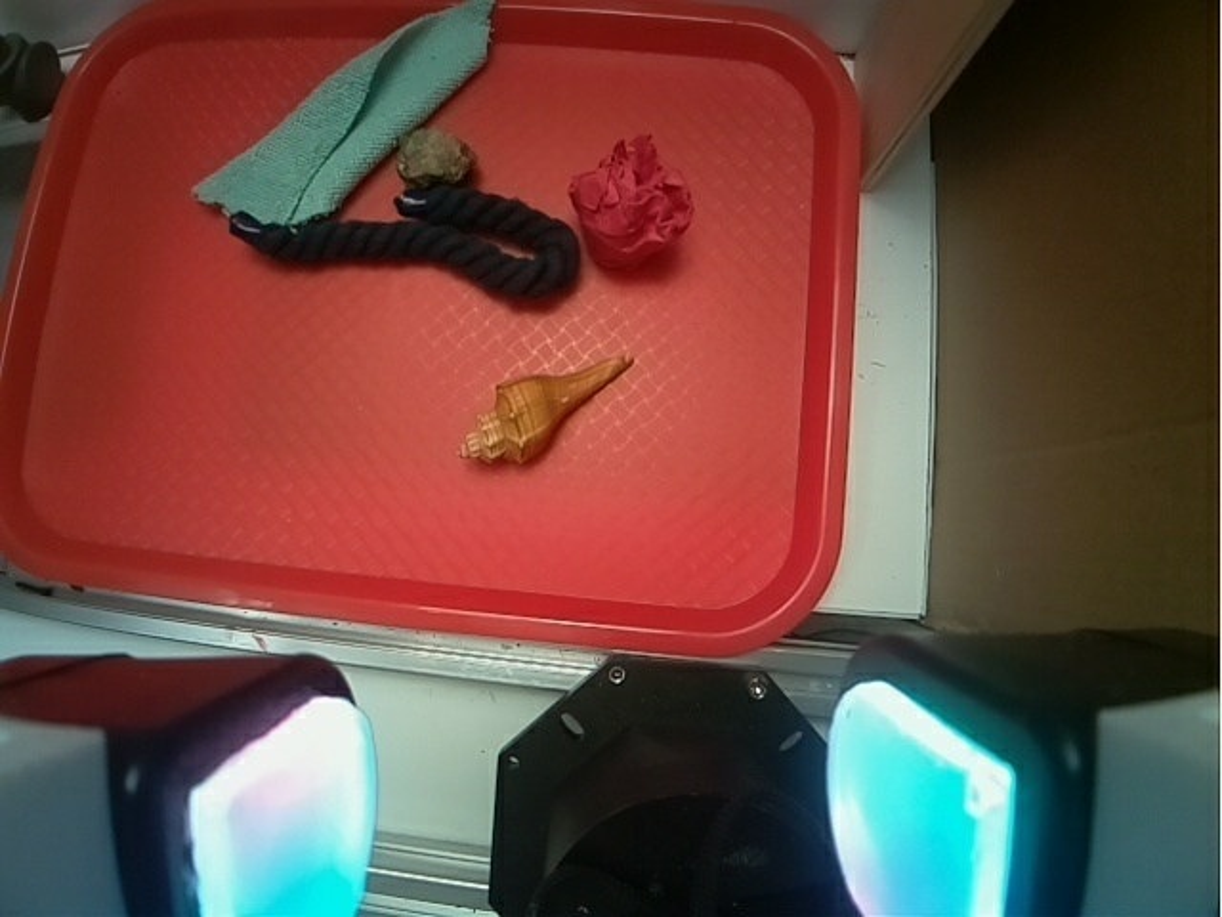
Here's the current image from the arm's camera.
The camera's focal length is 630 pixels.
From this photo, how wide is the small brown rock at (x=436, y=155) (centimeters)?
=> Approximately 3.3 cm
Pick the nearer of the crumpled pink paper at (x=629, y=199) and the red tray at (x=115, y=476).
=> The crumpled pink paper
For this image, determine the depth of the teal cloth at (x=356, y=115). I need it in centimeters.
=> Approximately 30.4 cm
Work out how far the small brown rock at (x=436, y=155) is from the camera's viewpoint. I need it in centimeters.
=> Approximately 28.3 cm
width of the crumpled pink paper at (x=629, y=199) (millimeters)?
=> Approximately 45 mm
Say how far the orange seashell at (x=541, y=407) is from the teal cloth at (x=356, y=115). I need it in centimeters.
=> Approximately 18.0 cm
